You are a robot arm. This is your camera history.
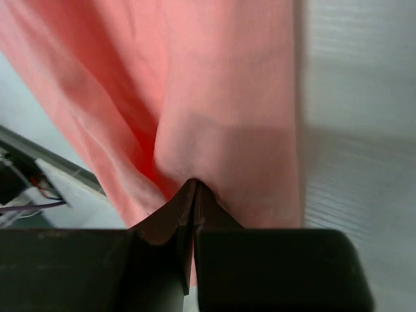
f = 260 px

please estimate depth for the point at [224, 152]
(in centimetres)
12.0 cm.

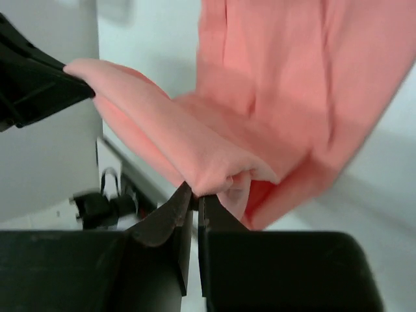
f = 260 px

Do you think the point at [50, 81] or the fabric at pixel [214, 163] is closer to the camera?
The fabric at pixel [214, 163].

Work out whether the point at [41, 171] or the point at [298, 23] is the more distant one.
The point at [41, 171].

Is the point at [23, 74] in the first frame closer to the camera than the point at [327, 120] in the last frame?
Yes.

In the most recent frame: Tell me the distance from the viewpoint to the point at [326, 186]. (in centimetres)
25.5 cm.

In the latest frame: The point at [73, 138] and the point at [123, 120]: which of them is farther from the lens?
The point at [73, 138].

